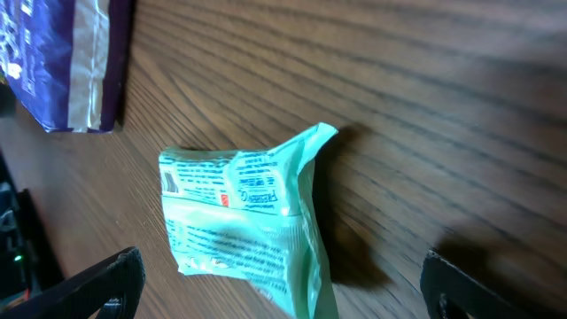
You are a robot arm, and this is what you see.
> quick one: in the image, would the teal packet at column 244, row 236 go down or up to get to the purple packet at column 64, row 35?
up
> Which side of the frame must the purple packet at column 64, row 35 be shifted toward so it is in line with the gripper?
right
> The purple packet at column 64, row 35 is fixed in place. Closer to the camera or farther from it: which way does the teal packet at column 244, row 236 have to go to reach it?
farther
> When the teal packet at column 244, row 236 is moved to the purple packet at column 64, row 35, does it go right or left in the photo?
left
